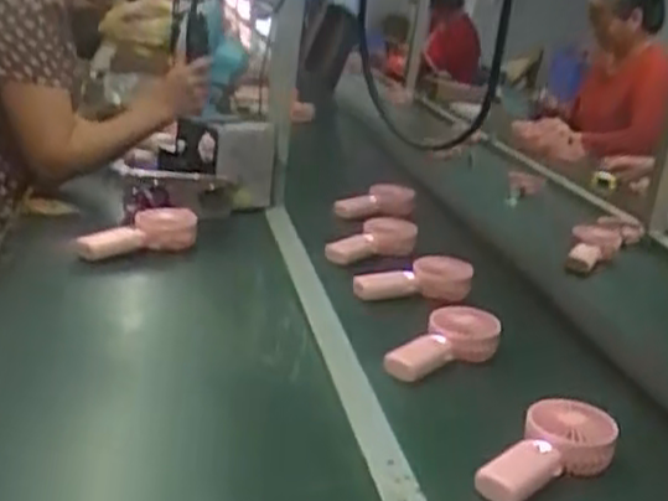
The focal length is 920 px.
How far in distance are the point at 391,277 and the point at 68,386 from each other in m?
0.469

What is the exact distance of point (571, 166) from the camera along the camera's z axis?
7.835 ft

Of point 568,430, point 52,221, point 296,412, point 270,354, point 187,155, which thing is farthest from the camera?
point 187,155

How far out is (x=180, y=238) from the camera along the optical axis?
132.2 cm

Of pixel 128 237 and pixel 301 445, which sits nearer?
pixel 301 445

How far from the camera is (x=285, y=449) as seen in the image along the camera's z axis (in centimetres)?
94.1

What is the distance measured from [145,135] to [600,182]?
1.091m

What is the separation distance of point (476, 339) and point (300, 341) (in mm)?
220

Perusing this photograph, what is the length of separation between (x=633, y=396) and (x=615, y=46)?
1.878 meters

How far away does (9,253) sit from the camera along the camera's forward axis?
127.8 cm

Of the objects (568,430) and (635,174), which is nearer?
(568,430)

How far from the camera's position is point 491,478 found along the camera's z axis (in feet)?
2.618

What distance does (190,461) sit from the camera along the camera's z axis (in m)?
0.913

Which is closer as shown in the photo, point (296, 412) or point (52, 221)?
point (296, 412)

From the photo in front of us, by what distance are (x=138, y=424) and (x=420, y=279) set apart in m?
0.478

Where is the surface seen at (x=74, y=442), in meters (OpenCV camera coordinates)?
(-0.248, 0.184, 0.888)

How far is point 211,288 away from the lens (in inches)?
49.65

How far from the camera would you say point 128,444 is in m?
0.921

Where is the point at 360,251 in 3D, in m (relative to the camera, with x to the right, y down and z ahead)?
(0.040, 0.001, 1.423)

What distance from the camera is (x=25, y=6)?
4.566 ft

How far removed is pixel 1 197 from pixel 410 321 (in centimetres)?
71.8

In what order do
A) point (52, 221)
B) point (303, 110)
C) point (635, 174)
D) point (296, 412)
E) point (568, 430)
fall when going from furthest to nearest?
point (303, 110) > point (635, 174) > point (52, 221) > point (296, 412) > point (568, 430)

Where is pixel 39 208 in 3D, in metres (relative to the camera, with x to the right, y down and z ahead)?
(-0.457, -0.064, 1.439)
